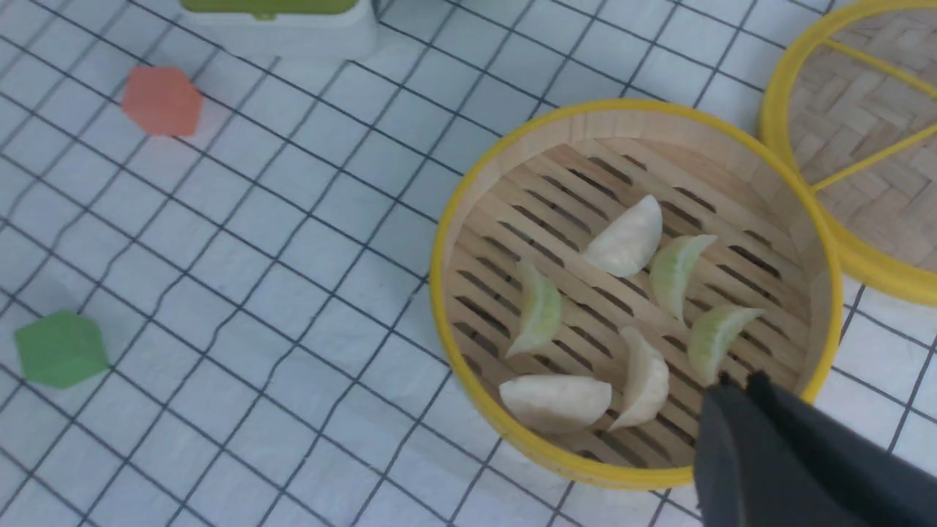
Which side of the dumplings seen at [630, 237], left or right, should a spoon go if it must sit between the dumplings seen at [630, 237] and the steamer seen at [438, 293] in the picture?
Answer: left
If a caption for this image read 'the steamer seen at [438, 293] is on the left, the dumplings seen at [630, 237] is on the right', would the caption contain an error?
Answer: no
